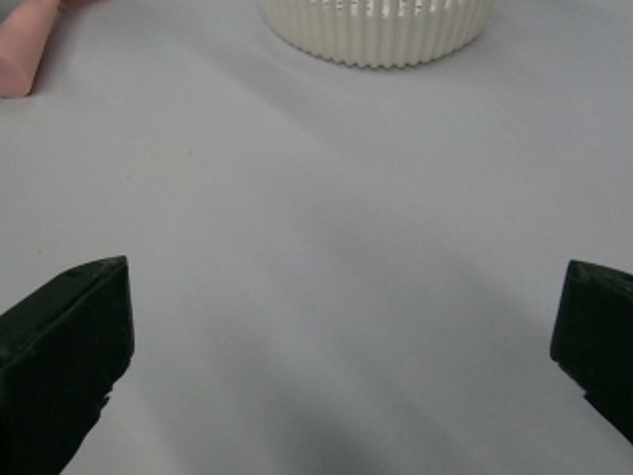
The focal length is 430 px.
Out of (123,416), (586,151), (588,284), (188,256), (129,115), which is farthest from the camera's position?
(129,115)

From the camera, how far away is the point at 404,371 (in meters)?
0.144

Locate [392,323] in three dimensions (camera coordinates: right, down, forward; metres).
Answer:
(0.027, 0.031, 0.154)

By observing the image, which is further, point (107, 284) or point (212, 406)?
point (212, 406)

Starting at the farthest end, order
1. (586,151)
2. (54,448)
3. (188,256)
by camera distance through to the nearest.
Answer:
(586,151) → (188,256) → (54,448)

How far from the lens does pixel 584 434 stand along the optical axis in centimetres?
13.1

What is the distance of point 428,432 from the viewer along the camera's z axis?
0.133 meters

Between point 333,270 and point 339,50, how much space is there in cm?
13.4

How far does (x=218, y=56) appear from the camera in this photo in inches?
10.16

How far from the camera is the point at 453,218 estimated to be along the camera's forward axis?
17.9 centimetres

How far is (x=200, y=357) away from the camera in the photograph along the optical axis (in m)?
0.151

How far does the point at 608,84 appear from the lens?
222 mm

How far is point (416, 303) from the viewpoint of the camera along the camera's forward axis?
158mm

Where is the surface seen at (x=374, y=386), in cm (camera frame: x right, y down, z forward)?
(1.9, 4.9, 14.2)

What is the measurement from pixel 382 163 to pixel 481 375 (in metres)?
0.100

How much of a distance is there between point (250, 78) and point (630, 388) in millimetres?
224

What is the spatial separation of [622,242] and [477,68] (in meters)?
0.119

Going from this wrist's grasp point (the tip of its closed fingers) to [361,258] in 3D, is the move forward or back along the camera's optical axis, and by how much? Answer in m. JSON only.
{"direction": "forward", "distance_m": 0.058}

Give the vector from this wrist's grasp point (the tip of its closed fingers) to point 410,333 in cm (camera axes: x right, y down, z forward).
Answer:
(2.9, 2.7, 3.9)

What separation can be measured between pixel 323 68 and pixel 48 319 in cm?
21.7

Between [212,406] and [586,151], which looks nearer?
[212,406]

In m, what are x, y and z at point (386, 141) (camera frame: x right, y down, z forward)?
(0.033, -0.046, 0.207)

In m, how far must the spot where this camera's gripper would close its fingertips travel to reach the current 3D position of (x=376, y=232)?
0.069

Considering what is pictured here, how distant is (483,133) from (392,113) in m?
0.044

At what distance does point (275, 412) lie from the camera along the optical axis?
0.455 ft

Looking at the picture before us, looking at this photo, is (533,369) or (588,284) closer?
(588,284)

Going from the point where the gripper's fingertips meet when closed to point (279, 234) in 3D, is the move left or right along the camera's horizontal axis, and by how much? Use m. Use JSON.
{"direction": "left", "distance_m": 0.019}
